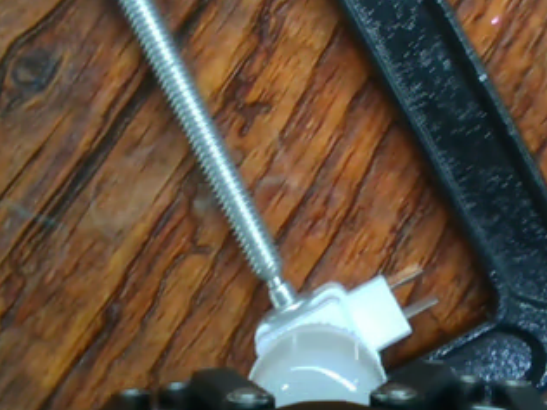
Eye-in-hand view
Are the camera and the small white socket block near (364, 312) more than 0.76 m apart?
nope
The light bulb near (308, 367) or the black C-clamp near (437, 115): which one is nearer the camera? Answer in a sentence.
Between the light bulb near (308, 367) and the black C-clamp near (437, 115), the one that comes first in depth is the light bulb.
what is distance of the spot at (509, 199) to the camera
Answer in m. Answer in a sentence.
By my estimate, the spot at (509, 199) is 0.340 m from the camera.
